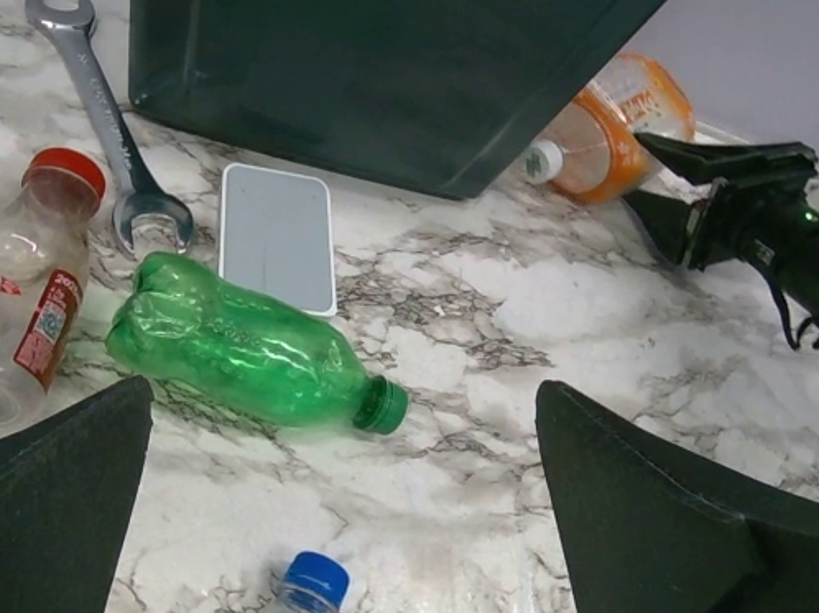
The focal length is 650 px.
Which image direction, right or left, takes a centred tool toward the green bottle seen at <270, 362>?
left
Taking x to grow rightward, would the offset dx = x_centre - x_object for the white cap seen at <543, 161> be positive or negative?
negative
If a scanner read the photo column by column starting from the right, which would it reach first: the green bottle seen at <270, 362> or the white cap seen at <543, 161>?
the white cap
